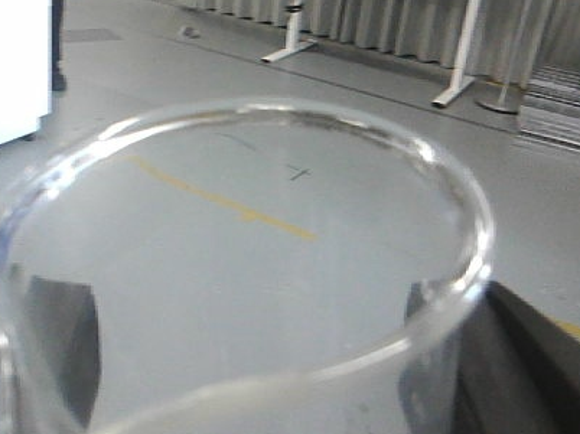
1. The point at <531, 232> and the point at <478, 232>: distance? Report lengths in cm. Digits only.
264.1
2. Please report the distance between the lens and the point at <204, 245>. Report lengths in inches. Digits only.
74.5
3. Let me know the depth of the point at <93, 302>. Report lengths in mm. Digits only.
120
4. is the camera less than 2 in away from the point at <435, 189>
No
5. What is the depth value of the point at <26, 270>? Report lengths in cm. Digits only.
10.9
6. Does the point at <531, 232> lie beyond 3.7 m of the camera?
No
